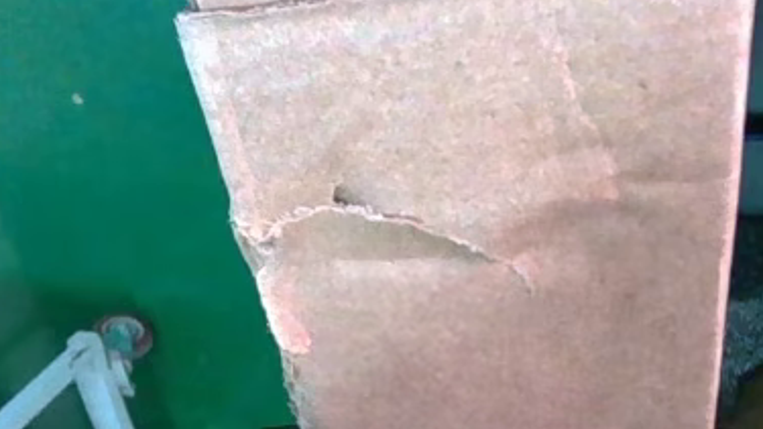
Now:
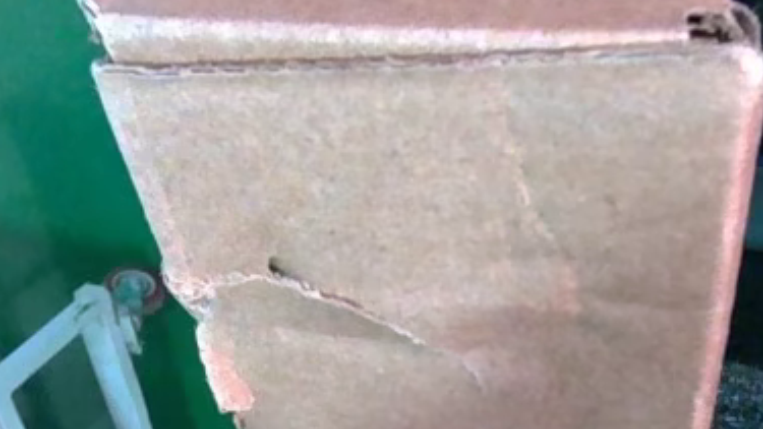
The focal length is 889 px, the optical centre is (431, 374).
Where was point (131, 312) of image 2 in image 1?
[122, 356]
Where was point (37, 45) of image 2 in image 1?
[14, 115]
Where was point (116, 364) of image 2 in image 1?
[110, 408]
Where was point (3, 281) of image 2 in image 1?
out of view
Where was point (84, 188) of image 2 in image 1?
[70, 241]
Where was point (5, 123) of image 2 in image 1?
out of view
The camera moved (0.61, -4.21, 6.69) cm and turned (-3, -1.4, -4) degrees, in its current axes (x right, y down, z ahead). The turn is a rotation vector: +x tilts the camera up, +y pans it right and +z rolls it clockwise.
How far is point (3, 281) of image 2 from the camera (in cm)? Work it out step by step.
Match in image 1: out of view, so can't triangulate
Estimated depth ~ 177.2 cm
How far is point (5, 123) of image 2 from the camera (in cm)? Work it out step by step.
Match in image 1: out of view, so can't triangulate
Estimated depth ~ 147.0 cm
